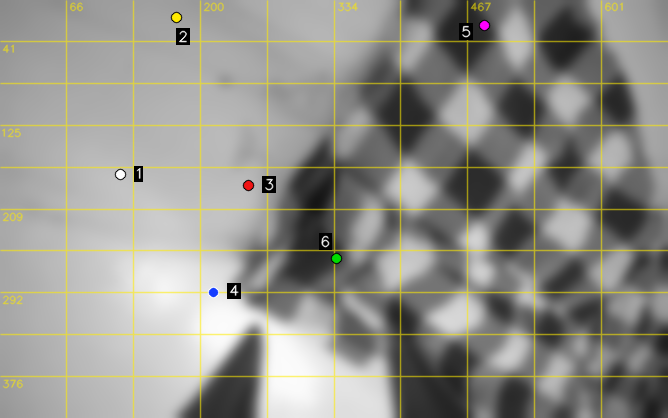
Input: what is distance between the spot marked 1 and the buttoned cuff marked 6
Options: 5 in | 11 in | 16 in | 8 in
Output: 5 in
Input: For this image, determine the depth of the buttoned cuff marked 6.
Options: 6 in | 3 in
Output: 6 in
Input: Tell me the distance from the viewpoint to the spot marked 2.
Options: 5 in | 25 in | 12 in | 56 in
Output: 5 in
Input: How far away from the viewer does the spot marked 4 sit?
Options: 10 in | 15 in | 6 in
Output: 6 in
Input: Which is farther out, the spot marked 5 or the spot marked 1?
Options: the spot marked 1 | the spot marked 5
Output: the spot marked 5
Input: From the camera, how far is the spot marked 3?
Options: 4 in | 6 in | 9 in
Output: 6 in
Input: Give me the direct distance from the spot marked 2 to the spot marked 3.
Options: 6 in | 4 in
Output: 4 in
